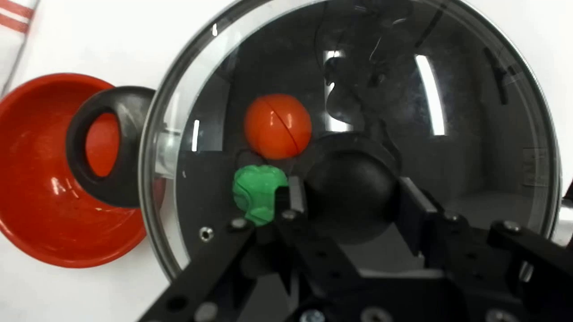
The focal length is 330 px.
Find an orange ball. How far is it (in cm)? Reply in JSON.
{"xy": [278, 126], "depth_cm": 20.8}
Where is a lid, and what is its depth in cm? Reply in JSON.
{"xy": [483, 148], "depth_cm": 20.3}
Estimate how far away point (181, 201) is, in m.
0.216
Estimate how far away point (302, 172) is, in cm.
16.4
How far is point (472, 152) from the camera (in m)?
0.204
